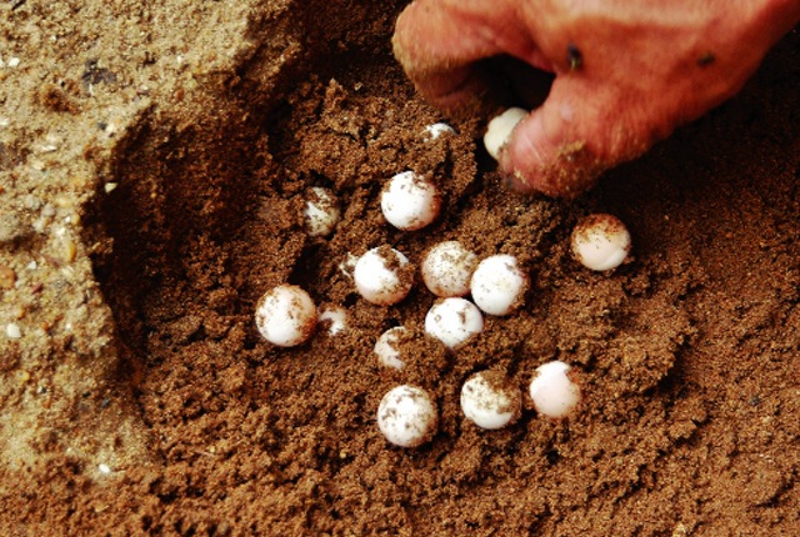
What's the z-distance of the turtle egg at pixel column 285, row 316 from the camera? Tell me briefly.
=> Estimated at 393 mm.
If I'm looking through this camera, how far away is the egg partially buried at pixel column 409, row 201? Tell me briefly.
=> Roughly 397 mm.
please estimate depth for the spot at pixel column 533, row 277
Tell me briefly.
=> Roughly 404 mm.
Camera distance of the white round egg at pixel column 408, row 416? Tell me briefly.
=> Its depth is about 377 mm.
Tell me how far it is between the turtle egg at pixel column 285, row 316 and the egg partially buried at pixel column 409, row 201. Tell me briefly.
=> My estimate is 59 mm.
